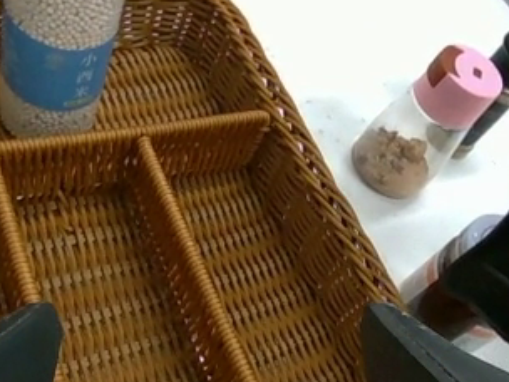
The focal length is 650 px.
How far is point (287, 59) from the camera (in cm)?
53.2
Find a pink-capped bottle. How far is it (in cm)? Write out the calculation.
Position in the image: (424, 133)
Edges: (369, 186), (487, 58)
Apparent size = √((487 − 369)² + (186 − 58)²) = 174 px
Physical size ≈ 11.7 cm
Distance from the camera = focal length × physical size / apparent size = 650 × 11.7 / 174 = 43.7 cm
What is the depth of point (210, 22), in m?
0.447
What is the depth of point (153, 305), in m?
0.369
